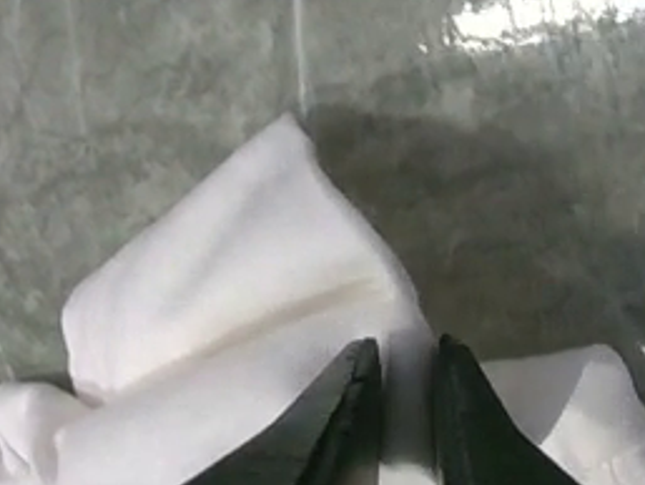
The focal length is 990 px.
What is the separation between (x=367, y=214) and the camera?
7.14 inches

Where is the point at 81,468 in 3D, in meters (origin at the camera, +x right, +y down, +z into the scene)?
(-0.059, 0.056, 0.254)

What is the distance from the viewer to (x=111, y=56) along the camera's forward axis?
223 mm

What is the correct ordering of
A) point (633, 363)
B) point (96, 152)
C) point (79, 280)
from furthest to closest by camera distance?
1. point (79, 280)
2. point (96, 152)
3. point (633, 363)

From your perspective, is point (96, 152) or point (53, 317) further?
point (53, 317)

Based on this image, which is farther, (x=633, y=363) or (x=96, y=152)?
(x=96, y=152)

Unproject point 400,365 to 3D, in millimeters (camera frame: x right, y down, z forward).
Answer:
(14, 21, 170)

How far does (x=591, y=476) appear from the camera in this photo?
153 mm

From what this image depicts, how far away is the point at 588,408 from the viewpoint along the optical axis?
151 millimetres

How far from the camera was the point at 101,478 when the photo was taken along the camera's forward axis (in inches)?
9.81

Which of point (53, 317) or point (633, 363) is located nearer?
point (633, 363)

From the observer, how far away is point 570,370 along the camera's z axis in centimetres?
15.4

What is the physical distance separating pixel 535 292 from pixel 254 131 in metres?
0.07

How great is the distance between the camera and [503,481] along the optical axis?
3.51 inches

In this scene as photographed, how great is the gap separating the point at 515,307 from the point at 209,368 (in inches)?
3.16

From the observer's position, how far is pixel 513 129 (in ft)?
0.50

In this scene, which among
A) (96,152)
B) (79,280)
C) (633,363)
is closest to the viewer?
(633,363)

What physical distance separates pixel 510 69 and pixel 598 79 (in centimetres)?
1.5

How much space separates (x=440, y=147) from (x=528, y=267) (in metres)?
0.03

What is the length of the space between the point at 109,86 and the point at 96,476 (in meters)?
0.10

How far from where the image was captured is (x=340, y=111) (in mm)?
178

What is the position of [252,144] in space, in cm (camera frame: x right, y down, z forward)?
(-1.3, -1.9, 19.1)

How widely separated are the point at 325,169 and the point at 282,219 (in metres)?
0.01
